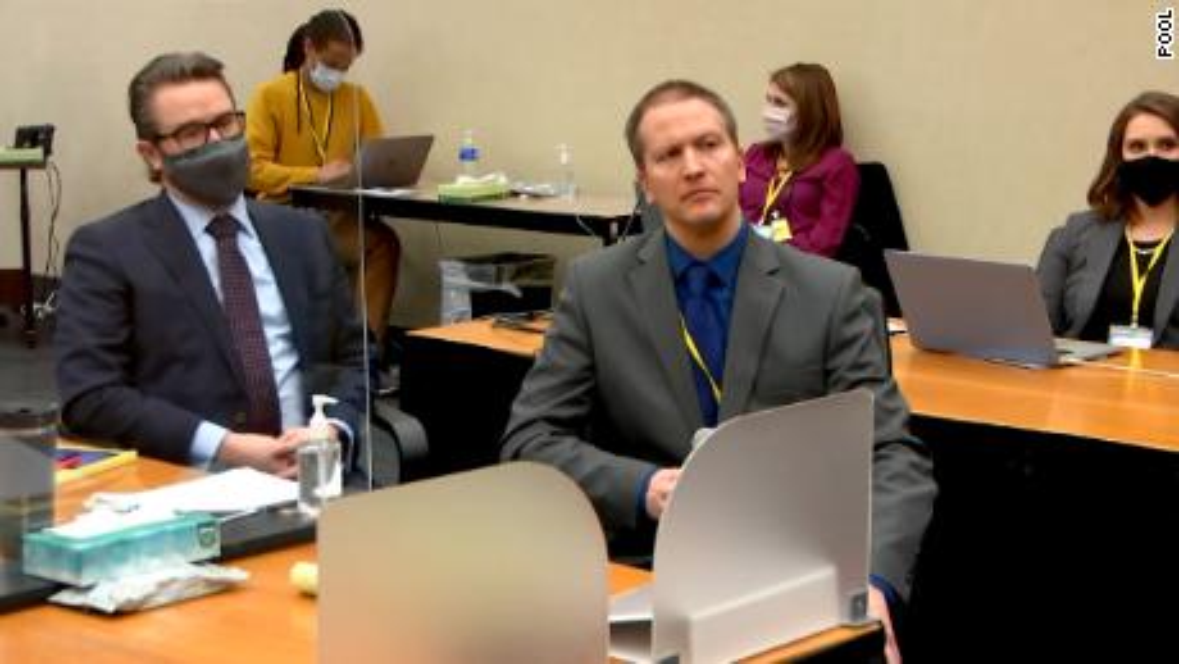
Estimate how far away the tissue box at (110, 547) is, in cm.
216.8
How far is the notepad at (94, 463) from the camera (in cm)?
271.5
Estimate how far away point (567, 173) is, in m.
7.434
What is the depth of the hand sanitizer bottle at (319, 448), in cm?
255.3
